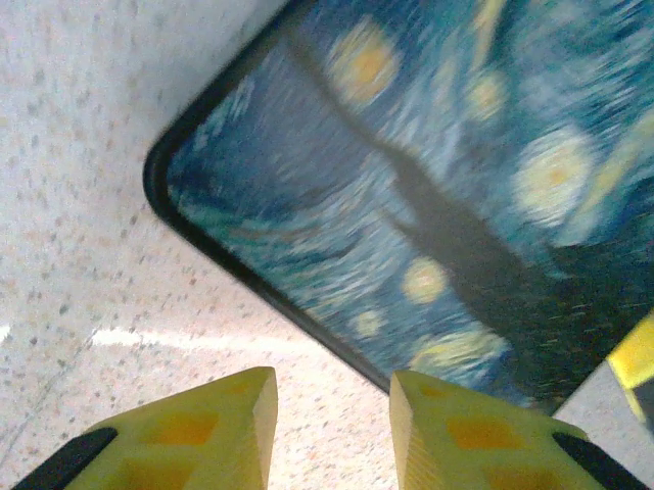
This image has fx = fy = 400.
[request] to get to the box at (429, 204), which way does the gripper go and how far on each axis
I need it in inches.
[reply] right by 1.1, up by 1.1, forward by 1.8
